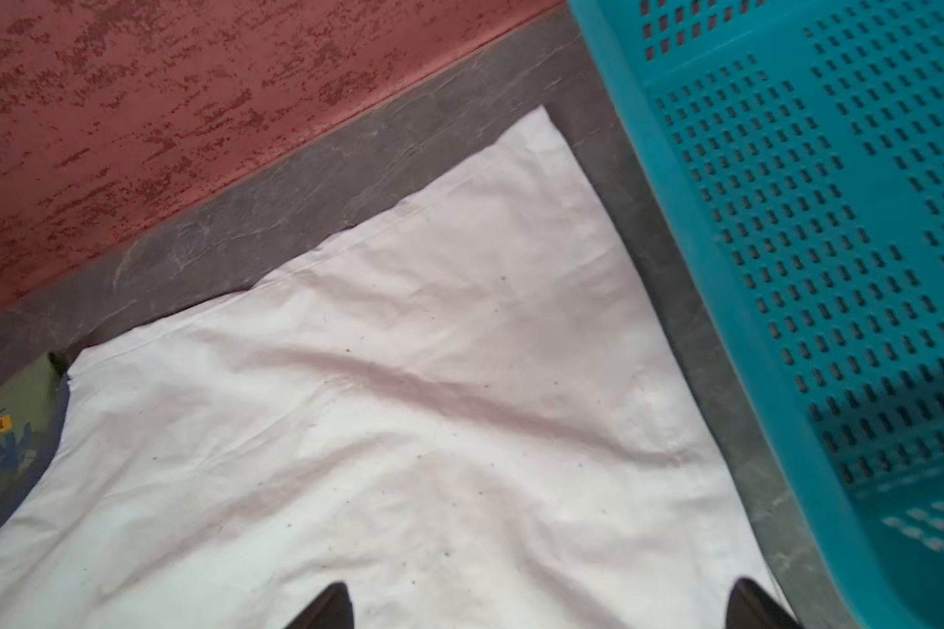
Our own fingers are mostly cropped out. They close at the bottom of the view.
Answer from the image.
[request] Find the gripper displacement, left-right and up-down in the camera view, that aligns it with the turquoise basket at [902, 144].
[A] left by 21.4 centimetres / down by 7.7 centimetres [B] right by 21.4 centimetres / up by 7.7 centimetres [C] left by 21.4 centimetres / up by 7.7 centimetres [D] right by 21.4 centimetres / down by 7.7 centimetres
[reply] [B]
